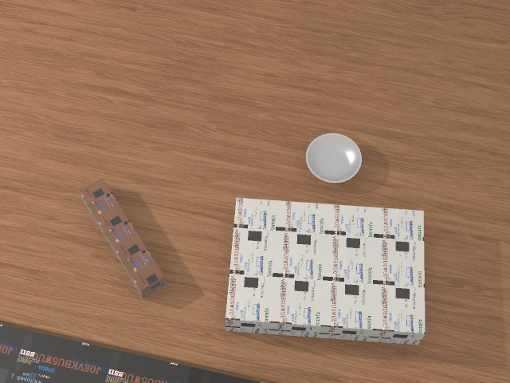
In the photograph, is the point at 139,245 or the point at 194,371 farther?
the point at 194,371

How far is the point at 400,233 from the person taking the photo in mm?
1367

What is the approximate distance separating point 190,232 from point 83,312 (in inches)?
8.45

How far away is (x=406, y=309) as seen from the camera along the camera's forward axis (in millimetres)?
1313

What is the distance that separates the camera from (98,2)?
1629mm

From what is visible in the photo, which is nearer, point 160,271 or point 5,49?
point 160,271

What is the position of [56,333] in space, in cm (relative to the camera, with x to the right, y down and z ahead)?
(-31.0, 22.1, 135.8)

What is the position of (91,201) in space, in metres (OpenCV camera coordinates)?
(-0.266, 0.016, 1.413)

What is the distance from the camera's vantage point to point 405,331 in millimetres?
1298

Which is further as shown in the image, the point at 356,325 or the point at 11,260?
the point at 11,260

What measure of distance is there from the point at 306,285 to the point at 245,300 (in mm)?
97

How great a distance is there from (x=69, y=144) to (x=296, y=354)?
1.740ft

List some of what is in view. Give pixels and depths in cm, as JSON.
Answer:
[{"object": "bowl", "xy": [333, 158], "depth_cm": 148.8}]

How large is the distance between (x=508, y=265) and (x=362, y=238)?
0.824ft

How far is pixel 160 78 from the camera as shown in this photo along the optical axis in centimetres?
155.8

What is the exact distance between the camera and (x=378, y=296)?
1.32m

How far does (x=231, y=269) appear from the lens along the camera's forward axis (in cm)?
133.8

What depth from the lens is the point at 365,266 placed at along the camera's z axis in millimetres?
1343
